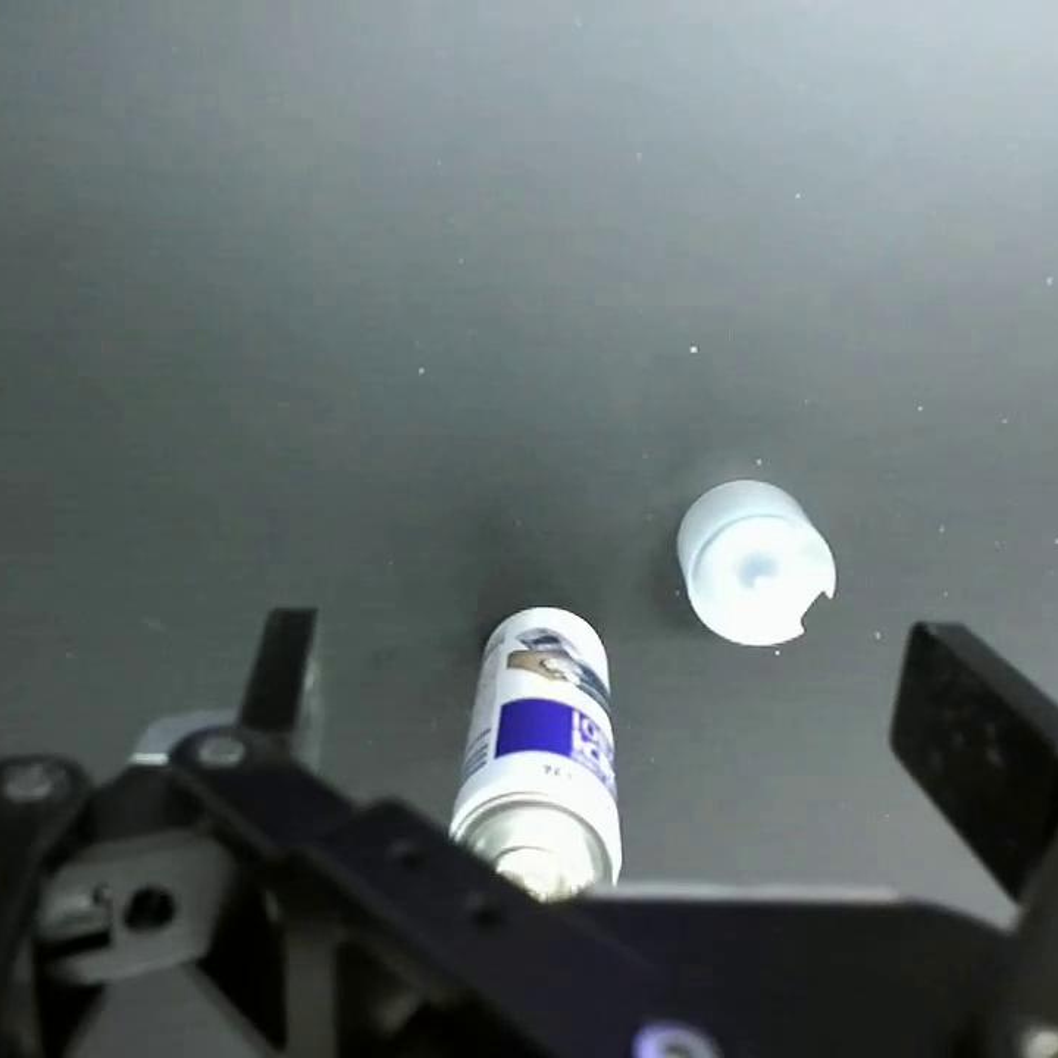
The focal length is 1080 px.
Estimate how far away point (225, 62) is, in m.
0.46
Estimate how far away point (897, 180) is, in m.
0.44
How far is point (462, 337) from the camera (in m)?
0.49
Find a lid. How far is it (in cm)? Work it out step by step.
Pixel: (756, 566)
Edge pixels: (700, 498), (802, 632)
Apparent size = sqrt((802 - 700)**2 + (632 - 498)**2) = 168 px
Real size ~ 7.2 cm
Depth = focal length * real size / apparent size = 1080 * 7.2 / 168 = 46.3 cm
